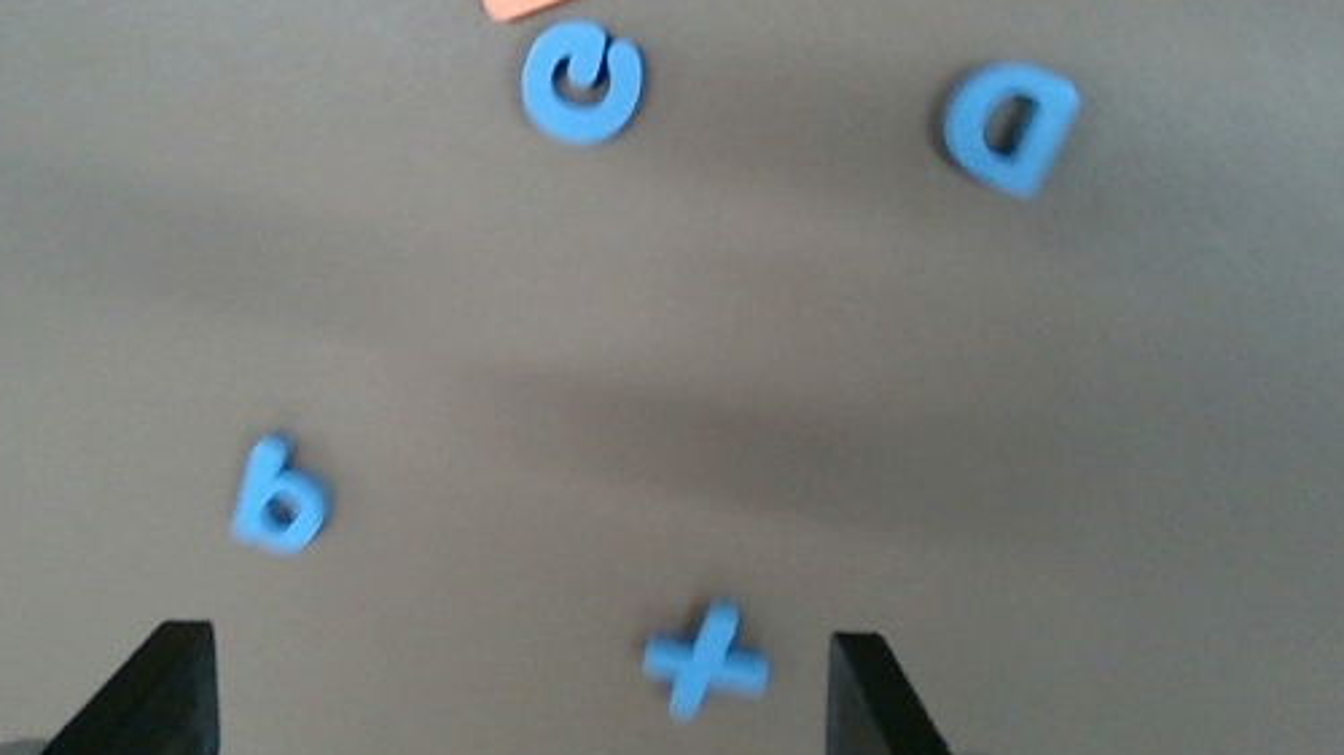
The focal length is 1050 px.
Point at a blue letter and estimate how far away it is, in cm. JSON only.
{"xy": [1014, 167], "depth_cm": 28.1}
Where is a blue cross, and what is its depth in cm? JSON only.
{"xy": [702, 664], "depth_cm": 32.3}
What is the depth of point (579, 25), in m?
0.28
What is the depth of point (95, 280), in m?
0.31
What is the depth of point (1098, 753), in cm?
33.1
